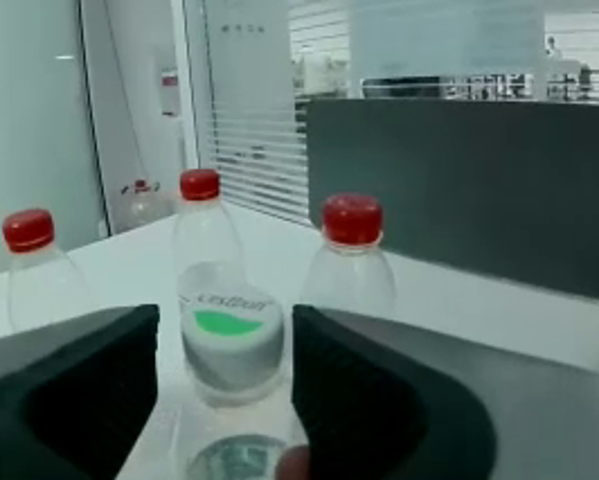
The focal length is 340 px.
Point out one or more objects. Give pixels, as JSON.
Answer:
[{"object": "clear green-capped bottle", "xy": [228, 476]}]

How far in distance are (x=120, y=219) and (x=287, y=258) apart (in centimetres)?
159.1

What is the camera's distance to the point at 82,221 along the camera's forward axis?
1.46m

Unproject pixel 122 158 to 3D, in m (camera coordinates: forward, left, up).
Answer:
(1.739, 1.011, 0.433)

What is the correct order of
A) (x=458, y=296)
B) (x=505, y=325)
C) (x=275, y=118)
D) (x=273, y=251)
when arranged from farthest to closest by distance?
(x=275, y=118), (x=273, y=251), (x=458, y=296), (x=505, y=325)

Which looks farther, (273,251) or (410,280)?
(273,251)

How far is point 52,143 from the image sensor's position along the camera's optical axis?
1215 mm

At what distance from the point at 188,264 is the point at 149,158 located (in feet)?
6.09

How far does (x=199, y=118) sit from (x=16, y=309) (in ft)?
2.41

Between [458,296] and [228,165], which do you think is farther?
[228,165]

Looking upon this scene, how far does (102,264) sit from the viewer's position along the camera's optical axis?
55.4cm

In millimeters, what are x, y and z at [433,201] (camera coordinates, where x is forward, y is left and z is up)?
(509, -199, 50)

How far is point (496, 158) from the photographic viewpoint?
0.43 meters

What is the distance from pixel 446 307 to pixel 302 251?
0.829 ft

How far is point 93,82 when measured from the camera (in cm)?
129.8

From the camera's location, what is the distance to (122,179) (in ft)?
5.82

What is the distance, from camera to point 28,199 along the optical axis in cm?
118.7

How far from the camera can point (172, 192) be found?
1927 millimetres
